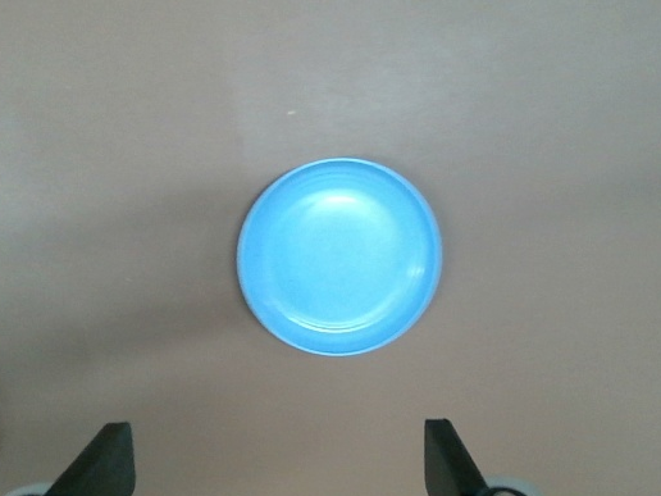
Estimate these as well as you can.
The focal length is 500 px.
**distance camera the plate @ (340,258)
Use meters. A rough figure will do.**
0.50 m

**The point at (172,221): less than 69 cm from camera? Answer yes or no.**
Yes

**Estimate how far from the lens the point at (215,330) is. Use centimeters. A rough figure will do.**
51 cm

